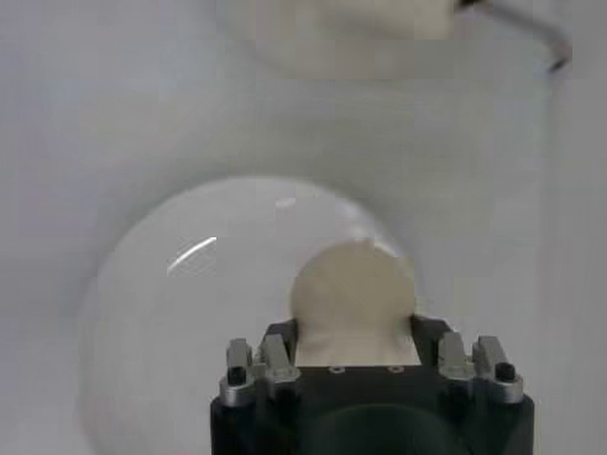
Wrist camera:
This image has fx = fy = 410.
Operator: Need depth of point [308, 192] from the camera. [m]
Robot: Around 0.403 m.
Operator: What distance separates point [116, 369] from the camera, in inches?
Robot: Close to 14.4 in.
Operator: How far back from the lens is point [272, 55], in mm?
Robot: Estimated at 417 mm.
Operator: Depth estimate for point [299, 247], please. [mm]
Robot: 406 mm, roughly.
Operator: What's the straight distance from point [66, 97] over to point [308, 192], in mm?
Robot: I get 226 mm.
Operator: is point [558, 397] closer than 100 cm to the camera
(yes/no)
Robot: Yes.
